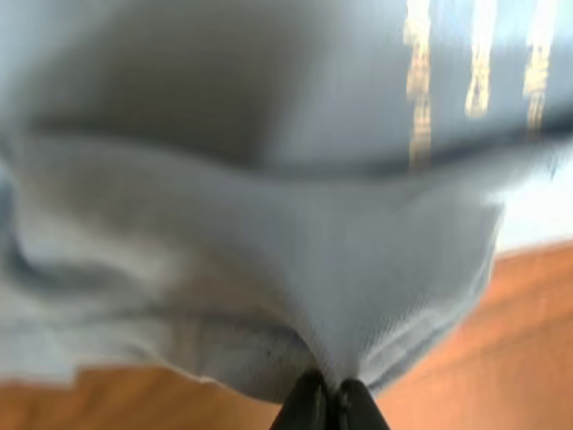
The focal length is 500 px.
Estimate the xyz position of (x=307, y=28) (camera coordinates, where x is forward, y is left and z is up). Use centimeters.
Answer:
(15.1, -0.7, 5.7)

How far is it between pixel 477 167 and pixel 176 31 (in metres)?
0.110

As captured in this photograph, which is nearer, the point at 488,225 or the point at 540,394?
the point at 488,225

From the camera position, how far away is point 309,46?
0.507 feet

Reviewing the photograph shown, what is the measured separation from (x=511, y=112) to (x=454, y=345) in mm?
106

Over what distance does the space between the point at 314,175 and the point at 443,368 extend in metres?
0.113

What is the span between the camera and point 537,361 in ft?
0.724

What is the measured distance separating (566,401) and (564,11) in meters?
0.188

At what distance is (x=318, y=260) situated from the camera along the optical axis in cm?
18.9

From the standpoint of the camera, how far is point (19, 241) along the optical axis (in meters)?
0.186

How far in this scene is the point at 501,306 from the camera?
0.205 meters

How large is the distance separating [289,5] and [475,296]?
5.24 inches

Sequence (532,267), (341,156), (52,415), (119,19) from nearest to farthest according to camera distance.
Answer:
(119,19) → (341,156) → (532,267) → (52,415)

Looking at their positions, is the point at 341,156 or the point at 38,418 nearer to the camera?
the point at 341,156

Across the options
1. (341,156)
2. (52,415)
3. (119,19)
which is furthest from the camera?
(52,415)

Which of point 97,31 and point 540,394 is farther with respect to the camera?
point 540,394

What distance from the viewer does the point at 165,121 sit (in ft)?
0.556

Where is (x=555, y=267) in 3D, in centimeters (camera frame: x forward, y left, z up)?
(19.5, -11.1, -2.1)

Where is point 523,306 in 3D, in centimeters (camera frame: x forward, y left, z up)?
(20.5, -10.3, -4.0)

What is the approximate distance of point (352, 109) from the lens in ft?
0.541

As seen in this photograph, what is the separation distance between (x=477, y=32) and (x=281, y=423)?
0.132 meters

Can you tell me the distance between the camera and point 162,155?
0.174 metres

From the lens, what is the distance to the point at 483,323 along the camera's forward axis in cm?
20.8
